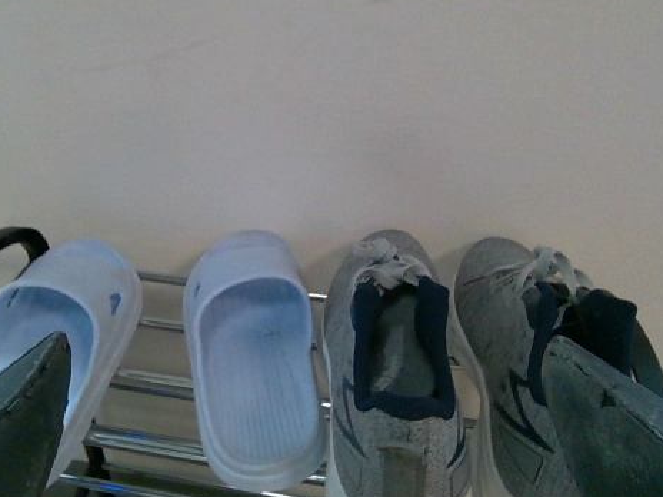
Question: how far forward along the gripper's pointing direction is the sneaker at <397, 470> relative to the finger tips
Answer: 9.7 cm

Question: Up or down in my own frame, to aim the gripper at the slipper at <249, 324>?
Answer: down

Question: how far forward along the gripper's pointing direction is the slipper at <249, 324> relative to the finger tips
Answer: 28.1 cm

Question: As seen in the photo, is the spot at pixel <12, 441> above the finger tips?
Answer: no

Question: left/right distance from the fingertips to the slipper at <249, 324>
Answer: left 1.8 cm

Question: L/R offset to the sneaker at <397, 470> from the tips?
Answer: right 5.7 cm

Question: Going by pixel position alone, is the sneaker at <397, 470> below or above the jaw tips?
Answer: below

